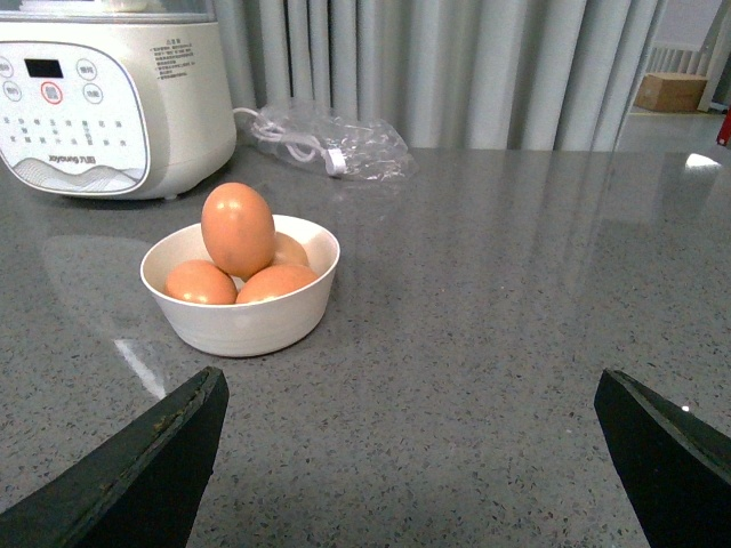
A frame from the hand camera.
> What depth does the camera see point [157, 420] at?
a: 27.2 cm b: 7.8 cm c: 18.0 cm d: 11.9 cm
b
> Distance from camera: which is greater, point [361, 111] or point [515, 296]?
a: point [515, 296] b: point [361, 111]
b
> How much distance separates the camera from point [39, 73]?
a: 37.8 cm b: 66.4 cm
a
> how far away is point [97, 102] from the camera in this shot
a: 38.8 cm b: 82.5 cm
a
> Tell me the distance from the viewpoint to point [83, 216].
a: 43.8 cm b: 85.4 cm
a
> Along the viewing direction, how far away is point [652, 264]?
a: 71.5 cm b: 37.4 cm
b
